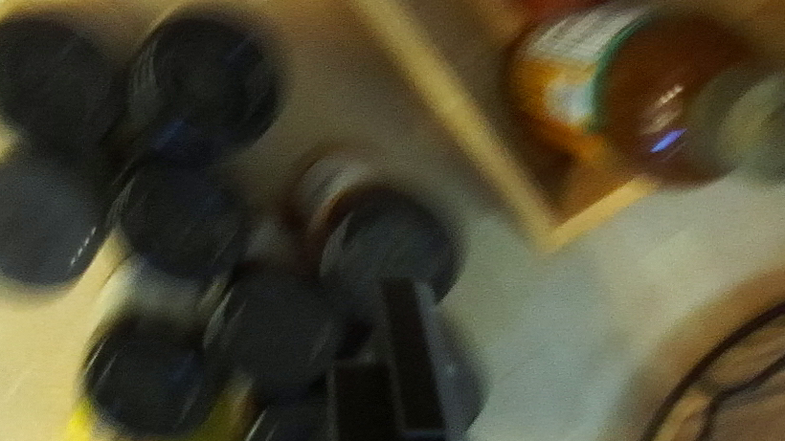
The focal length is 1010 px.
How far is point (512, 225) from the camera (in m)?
0.437
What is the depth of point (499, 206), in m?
0.434
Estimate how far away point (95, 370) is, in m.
0.321
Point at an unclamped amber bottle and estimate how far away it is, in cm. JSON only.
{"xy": [646, 89], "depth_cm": 30.4}
